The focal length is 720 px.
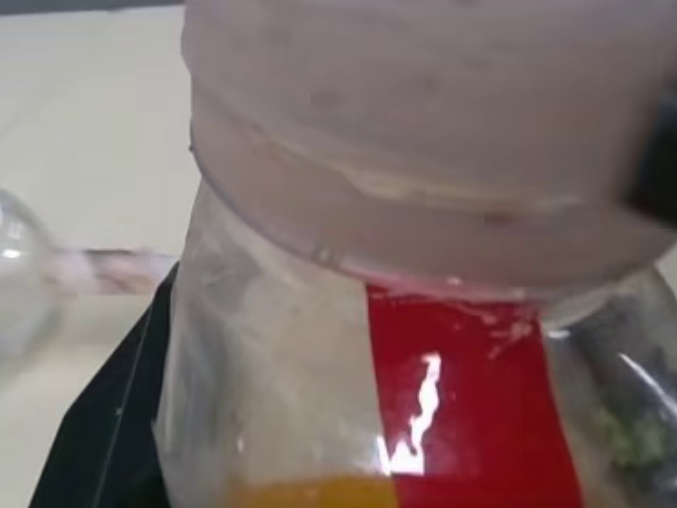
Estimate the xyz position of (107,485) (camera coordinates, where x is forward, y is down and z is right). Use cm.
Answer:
(6.0, 1.9, -1.9)

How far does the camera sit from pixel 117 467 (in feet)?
0.199

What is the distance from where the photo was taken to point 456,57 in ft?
0.194

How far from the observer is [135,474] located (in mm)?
60

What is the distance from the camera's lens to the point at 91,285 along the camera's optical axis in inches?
9.10

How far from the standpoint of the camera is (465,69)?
59 millimetres

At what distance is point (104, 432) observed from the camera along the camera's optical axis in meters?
0.063

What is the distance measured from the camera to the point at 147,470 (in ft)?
0.199

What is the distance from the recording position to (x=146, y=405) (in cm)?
6.5

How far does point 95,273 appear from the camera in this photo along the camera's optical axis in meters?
0.228
